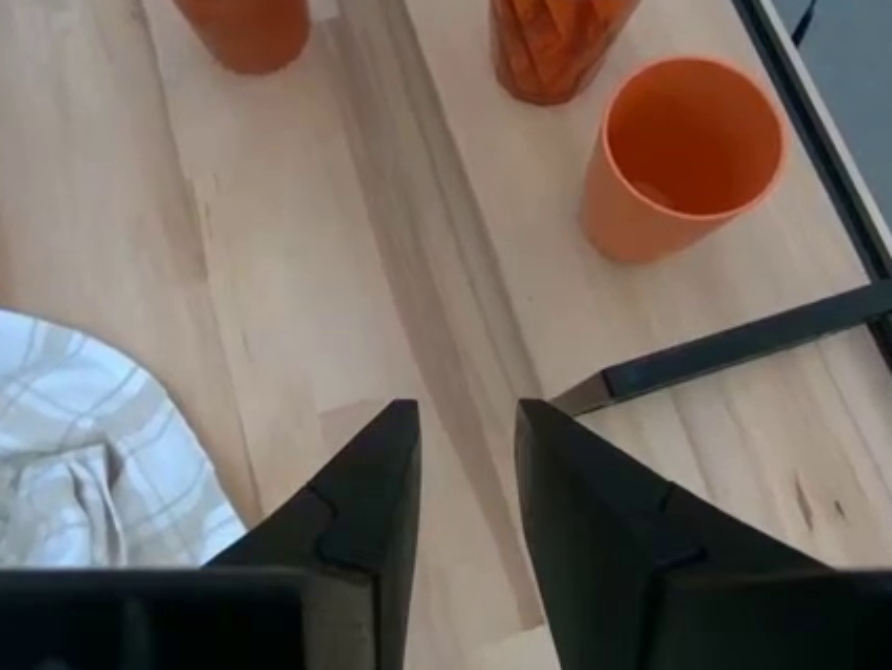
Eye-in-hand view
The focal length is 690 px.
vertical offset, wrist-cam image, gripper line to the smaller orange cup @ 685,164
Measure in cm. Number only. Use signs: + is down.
-0.1
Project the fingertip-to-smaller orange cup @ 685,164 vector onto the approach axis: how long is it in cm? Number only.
26.9
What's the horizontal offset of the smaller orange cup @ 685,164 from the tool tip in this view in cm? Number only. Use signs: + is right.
13.3
